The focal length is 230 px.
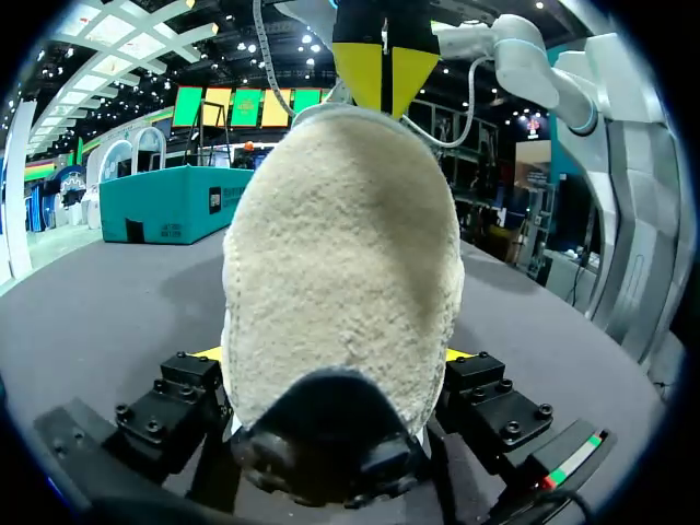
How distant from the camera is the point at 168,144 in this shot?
436.9 centimetres

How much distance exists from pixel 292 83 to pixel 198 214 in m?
6.647

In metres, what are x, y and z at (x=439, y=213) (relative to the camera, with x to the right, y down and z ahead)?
(0.025, -0.013, 0.056)

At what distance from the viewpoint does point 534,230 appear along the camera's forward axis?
1.743 metres

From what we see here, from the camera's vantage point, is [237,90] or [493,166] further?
[237,90]

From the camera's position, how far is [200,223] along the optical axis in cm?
37.4

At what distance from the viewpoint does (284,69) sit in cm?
456.3

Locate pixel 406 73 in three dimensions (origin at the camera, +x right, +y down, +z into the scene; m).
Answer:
(0.026, -0.077, 0.069)

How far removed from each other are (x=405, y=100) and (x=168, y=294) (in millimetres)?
251

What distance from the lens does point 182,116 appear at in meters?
4.295

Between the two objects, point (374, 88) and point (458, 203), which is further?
point (458, 203)

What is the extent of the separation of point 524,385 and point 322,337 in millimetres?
159

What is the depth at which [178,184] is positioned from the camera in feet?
1.007

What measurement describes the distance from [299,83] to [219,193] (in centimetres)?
651.5

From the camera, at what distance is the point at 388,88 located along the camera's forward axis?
0.235 ft

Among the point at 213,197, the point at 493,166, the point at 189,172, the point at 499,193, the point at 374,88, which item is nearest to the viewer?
the point at 374,88

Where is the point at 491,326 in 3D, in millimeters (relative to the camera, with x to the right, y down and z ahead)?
(142, 62, 182)

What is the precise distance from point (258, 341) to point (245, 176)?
2.091 feet

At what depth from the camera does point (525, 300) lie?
0.781ft

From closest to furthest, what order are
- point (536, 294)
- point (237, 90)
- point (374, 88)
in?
point (374, 88)
point (536, 294)
point (237, 90)

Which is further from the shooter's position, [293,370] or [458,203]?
[458,203]

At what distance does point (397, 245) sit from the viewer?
0.053 meters

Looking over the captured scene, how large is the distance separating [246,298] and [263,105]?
6.771 metres
